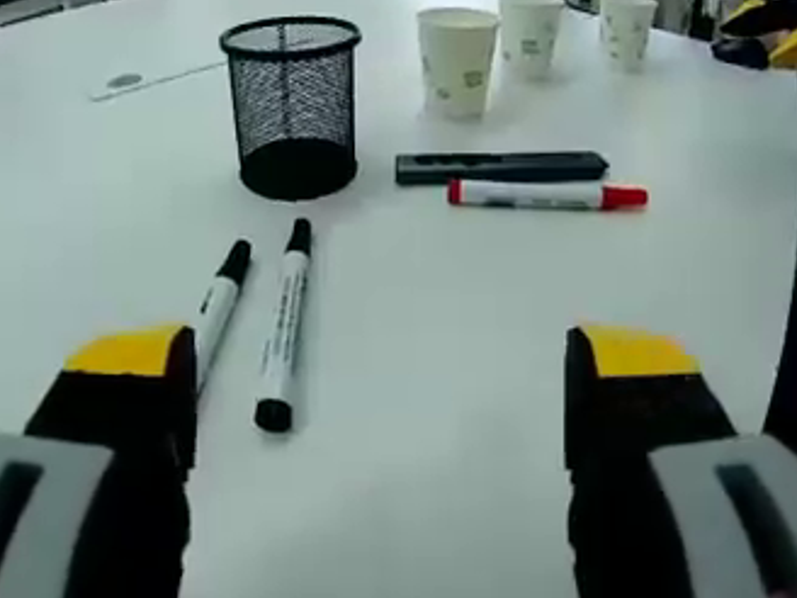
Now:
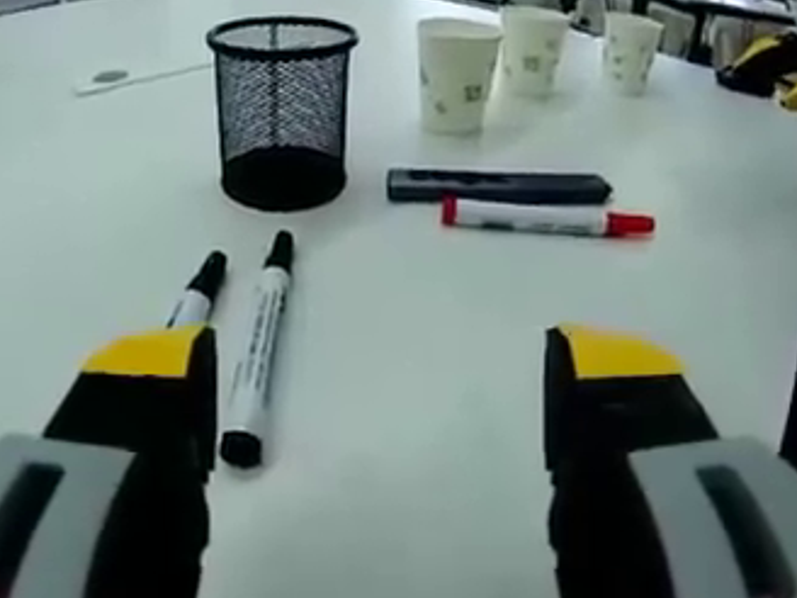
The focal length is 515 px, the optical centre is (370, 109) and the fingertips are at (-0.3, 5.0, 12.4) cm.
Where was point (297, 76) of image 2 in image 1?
[306, 74]
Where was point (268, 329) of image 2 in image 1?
[292, 307]
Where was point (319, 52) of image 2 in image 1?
[325, 50]
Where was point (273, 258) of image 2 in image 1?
[293, 244]
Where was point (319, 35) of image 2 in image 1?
[324, 33]
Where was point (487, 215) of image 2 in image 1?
[490, 194]
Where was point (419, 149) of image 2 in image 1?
[424, 134]
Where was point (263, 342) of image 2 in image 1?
[289, 319]
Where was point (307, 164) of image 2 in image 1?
[320, 154]
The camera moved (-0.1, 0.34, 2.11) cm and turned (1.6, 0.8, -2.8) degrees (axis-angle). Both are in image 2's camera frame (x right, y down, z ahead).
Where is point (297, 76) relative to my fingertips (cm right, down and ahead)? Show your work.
In image 1: (306, 74)
Lens distortion: small
With the camera's turn undone = (306, 74) rotated by (-1.6, -0.8, 2.8) degrees = (300, 85)
Disparity in y = 85 − 76 = 9 px, too small to triangulate
Depth ≈ 26.9 cm
Right of the camera = (x − centre x) × depth / focal length = (297 − 370) × 26.9 / 515 = -3.8 cm
Down from the camera = (y − centre y) × depth / focal length = (76 − 109) × 26.9 / 515 = -1.7 cm
From the fingertips = (right, down, depth) − fingertips = (-3.8, -1.7, 26.9) − (-0.3, 5.0, 12.4) = (-3.5, -6.7, 14.5) cm
Between the fingers? no
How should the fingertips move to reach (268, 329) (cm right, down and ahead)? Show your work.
In image 1: (292, 307)
Lens distortion: too large to triangulate
Depth ≈ 19.8 cm
Right of the camera ≈ -4.3 cm
Down from the camera ≈ 9.2 cm
From the fingertips = (right, down, depth) − fingertips = (-4.3, 9.2, 19.8) − (-0.3, 5.0, 12.4) = (-4.0, 4.2, 7.4) cm
Between the fingers? no
